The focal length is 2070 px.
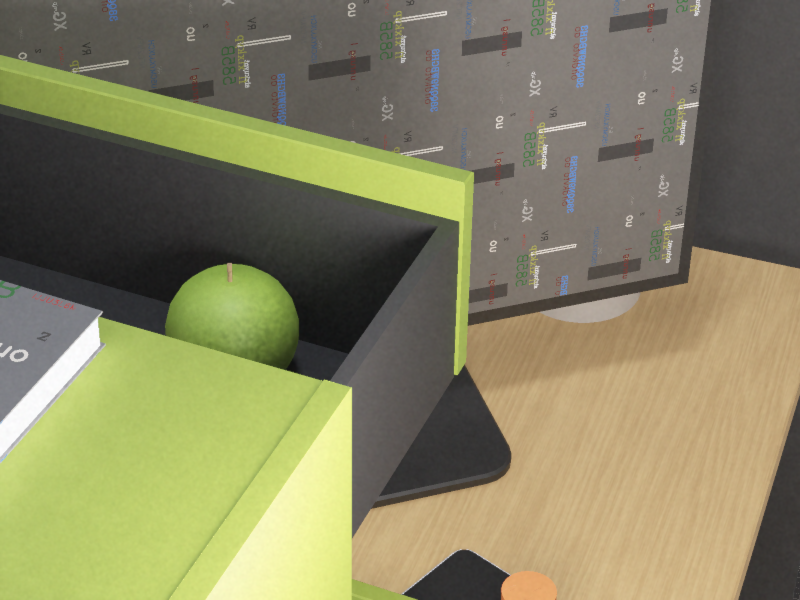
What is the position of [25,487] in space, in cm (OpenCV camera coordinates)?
(-14.5, 7.3, 80.3)

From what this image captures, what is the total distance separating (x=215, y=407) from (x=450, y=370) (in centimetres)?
24.2

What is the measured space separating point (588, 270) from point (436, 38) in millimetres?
237

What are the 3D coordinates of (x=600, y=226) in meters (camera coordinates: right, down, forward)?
(0.138, -0.050, 1.421)

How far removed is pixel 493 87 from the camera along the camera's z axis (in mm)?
1322

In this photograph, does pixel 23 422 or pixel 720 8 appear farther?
pixel 720 8

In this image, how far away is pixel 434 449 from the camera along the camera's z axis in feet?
4.707

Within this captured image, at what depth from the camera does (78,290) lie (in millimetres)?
1119

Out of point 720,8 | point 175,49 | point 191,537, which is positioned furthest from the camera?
point 720,8

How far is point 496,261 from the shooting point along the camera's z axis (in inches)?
55.52

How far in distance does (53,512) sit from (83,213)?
333 millimetres

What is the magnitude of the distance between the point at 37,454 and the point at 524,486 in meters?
0.648

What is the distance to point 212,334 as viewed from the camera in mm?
1012

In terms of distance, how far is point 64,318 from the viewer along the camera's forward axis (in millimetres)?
857

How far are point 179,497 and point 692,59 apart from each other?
2.187 ft

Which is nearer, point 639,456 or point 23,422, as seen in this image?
point 23,422

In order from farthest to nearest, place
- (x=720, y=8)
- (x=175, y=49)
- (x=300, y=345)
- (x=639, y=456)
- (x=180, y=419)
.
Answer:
1. (x=639, y=456)
2. (x=720, y=8)
3. (x=175, y=49)
4. (x=300, y=345)
5. (x=180, y=419)

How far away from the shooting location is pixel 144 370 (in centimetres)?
86.0

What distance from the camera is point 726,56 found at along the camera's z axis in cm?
163.4

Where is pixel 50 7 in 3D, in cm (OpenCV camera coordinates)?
(-20.1, -16.8, 118.8)

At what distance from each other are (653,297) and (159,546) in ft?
2.839

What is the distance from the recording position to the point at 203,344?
3.326ft
